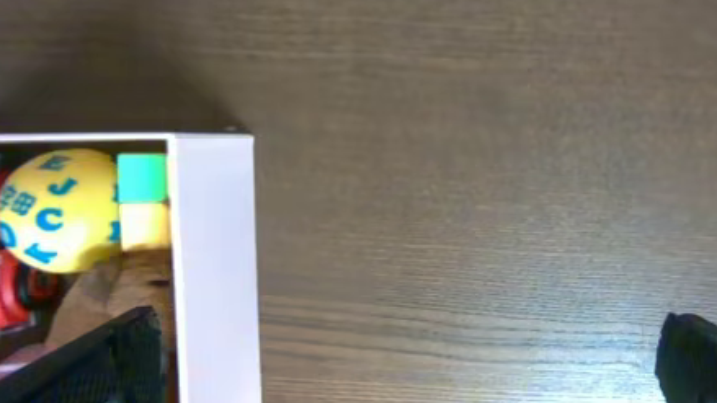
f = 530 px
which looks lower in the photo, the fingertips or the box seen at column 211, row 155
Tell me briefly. The fingertips are lower in the photo.
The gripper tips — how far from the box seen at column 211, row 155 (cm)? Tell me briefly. Approximately 18.5cm.
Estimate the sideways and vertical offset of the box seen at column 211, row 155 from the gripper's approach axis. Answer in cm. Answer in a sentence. It's 9.8cm to the left and 3.8cm down in the gripper's frame.
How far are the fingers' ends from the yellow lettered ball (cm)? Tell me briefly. Close to 23.3cm.
